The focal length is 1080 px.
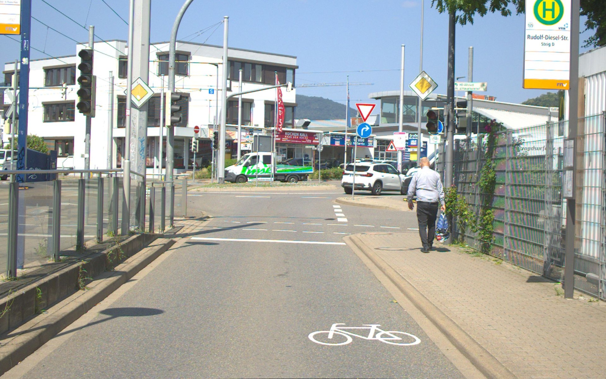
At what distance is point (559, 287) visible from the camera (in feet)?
43.5

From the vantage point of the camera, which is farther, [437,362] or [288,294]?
[288,294]

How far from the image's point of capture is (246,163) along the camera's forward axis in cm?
7394

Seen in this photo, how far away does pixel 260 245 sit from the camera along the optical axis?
803 inches

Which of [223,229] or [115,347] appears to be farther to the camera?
[223,229]

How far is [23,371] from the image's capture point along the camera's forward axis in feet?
26.1

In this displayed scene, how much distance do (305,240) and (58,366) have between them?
1405 cm

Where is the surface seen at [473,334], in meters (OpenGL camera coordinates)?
(1.52, -1.30, -9.52)

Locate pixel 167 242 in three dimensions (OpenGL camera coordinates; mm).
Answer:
(-2337, -979, -18917)

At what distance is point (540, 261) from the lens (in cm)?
1701

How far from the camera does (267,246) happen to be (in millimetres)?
20116

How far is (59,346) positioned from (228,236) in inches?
528

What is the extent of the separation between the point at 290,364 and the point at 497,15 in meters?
13.5

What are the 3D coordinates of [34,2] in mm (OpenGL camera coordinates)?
(-2787, 1896, -11294)

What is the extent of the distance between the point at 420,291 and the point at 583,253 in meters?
2.02

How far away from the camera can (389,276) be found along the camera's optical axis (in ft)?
50.1

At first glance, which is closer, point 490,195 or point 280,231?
point 490,195

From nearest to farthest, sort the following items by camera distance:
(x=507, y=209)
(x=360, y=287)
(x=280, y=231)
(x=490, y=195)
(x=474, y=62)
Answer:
(x=360, y=287), (x=507, y=209), (x=490, y=195), (x=474, y=62), (x=280, y=231)

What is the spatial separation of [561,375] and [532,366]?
39 cm

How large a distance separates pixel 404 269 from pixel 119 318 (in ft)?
19.8

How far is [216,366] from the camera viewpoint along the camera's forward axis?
825cm

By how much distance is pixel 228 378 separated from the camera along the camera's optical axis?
7767 mm

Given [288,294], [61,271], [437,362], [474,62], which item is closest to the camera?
[437,362]
